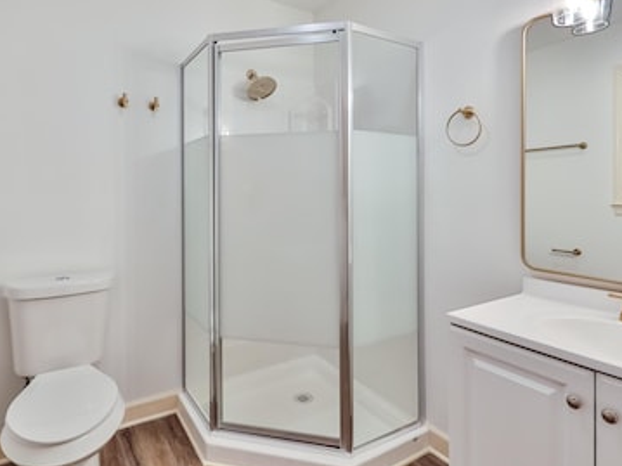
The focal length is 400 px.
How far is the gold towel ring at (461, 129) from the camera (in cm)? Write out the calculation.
Endpoints: (464, 105), (464, 148)
Physical span ~ 18.8 cm
Apparent span = 148 - 105 = 43 px
Depth = focal length * physical span / apparent span = 400 * 18.8 / 43 = 174.9 cm
